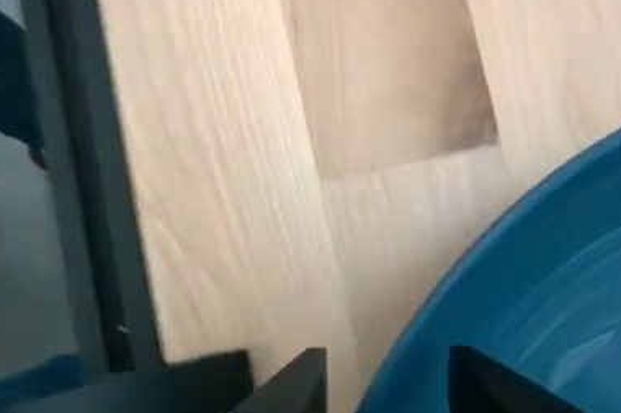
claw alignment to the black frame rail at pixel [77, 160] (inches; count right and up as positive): [-2.8, +1.5]
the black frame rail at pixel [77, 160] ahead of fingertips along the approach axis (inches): 1.2
